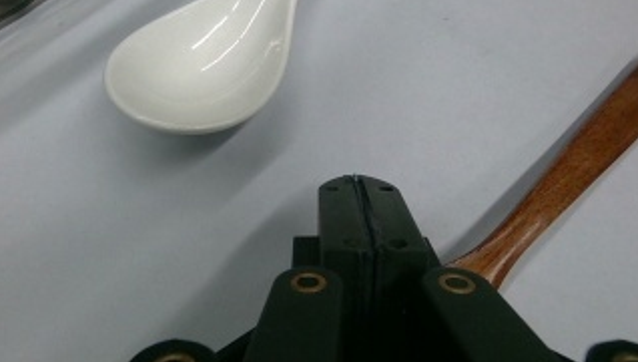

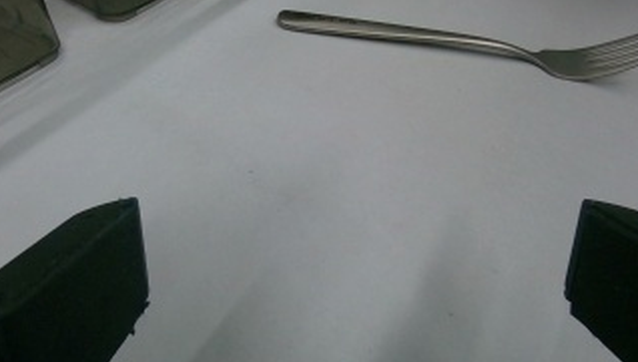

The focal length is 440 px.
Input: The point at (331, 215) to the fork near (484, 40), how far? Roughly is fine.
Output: Somewhere around 5 in.
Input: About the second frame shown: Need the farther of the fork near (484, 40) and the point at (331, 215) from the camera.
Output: Farther: the fork near (484, 40)
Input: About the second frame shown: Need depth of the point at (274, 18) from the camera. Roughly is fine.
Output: Around 9 in.
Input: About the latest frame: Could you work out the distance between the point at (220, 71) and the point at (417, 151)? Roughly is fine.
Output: 4 in
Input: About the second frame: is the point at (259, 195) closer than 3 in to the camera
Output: No
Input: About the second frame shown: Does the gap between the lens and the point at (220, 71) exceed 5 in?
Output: Yes
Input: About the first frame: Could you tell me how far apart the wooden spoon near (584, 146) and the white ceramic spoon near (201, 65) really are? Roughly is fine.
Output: Straight line: 5 in.
